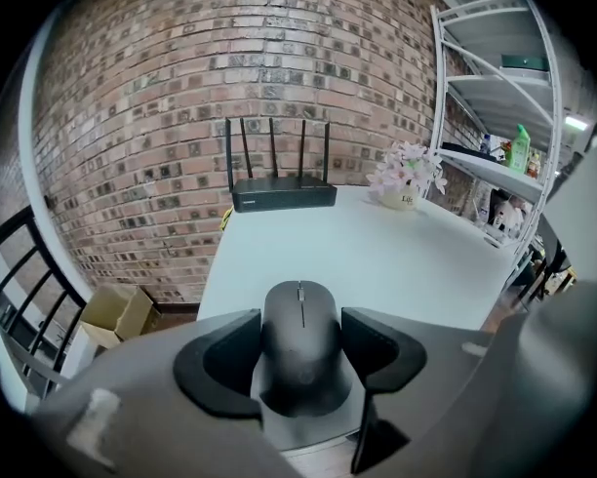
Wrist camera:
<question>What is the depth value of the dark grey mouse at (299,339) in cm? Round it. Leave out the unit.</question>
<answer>8</answer>
